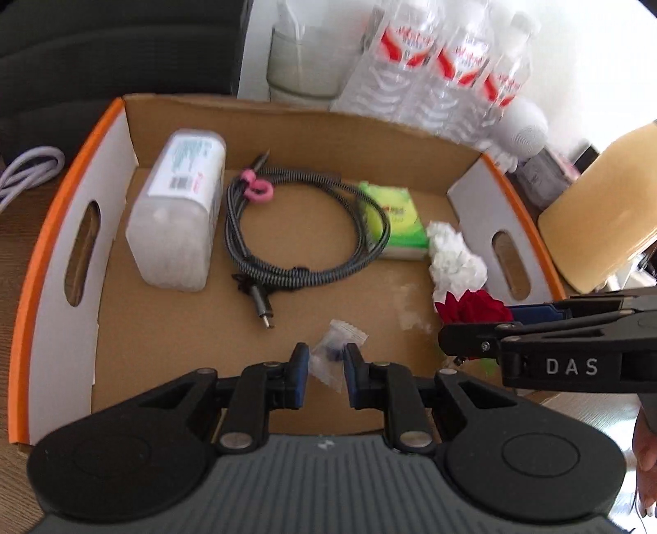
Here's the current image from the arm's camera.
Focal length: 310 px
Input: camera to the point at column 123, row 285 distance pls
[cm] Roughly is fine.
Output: around 17 cm
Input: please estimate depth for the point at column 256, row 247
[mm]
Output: around 212 mm
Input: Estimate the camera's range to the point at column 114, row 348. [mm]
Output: around 148 mm
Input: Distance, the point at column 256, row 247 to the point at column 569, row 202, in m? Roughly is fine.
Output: around 0.39 m
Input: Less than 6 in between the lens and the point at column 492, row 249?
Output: nope
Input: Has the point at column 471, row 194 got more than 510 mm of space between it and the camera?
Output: nope
